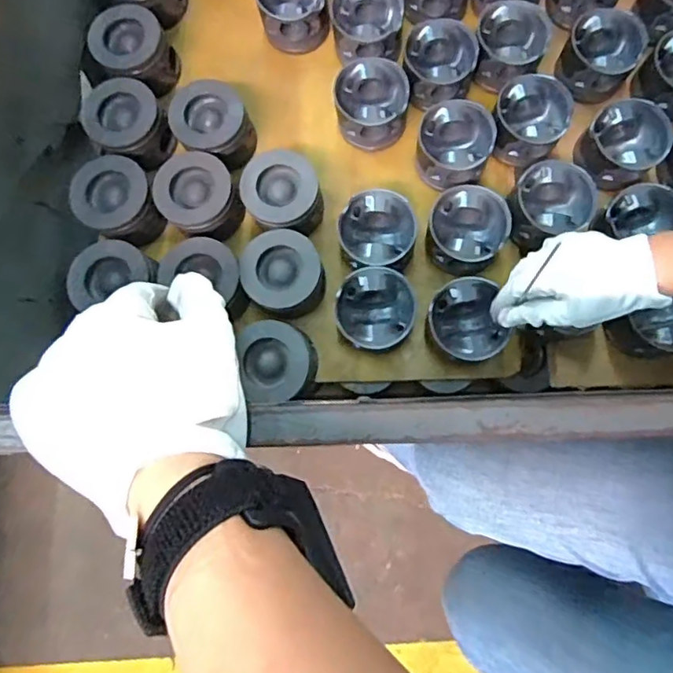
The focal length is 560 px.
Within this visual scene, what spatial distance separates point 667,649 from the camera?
0.466 metres

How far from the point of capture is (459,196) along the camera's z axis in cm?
61.3

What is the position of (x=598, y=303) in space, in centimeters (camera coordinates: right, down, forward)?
(21.7, -2.9, 44.9)

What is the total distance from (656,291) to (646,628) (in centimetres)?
28.7

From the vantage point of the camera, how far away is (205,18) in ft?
2.390

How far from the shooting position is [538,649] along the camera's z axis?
1.702 ft

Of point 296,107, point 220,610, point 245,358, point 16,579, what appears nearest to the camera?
point 220,610

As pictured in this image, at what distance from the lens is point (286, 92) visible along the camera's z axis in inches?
27.88

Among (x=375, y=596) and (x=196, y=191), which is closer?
(x=196, y=191)

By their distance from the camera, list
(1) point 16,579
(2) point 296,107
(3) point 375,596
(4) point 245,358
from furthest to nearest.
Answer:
(1) point 16,579 → (3) point 375,596 → (2) point 296,107 → (4) point 245,358

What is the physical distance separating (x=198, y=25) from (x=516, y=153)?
1.511 ft

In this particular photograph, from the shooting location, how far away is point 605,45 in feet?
2.101

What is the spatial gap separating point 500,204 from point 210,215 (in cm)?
33.1

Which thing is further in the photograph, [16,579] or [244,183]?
[16,579]

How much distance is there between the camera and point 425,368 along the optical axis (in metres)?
0.652

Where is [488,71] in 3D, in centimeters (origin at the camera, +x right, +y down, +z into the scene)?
(19.1, -33.4, 65.8)

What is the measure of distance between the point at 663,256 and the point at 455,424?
270 mm

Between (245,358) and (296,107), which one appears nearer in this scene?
(245,358)

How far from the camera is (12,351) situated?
0.547 m

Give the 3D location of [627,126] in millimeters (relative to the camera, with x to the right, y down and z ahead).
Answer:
(348, -251, 624)

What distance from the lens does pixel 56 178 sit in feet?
2.092

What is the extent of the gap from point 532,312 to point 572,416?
0.689 feet

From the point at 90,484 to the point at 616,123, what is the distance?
0.643 metres
